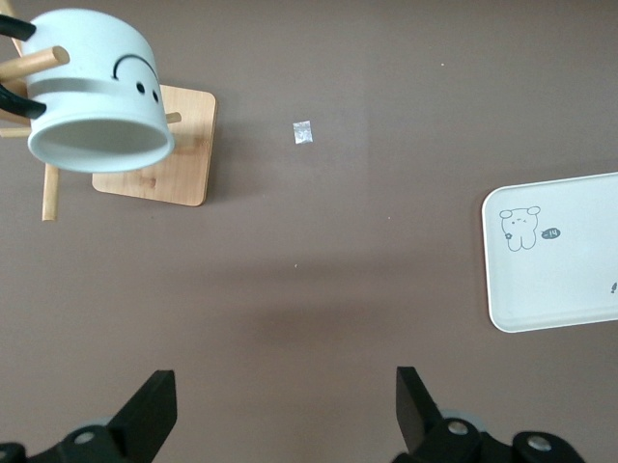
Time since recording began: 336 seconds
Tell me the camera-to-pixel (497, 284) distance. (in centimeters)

55.5 cm.

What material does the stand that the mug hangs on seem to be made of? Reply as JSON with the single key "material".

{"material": "wood"}

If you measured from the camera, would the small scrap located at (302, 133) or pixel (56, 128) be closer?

Pixel (56, 128).

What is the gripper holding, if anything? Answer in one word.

Nothing

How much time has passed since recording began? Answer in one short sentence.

336 seconds have passed since recording began.

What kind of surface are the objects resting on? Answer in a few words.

A plain grey-brown tabletop

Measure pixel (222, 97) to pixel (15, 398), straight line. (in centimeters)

56.2 cm.

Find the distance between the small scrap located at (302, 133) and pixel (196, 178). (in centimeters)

16.4 cm.

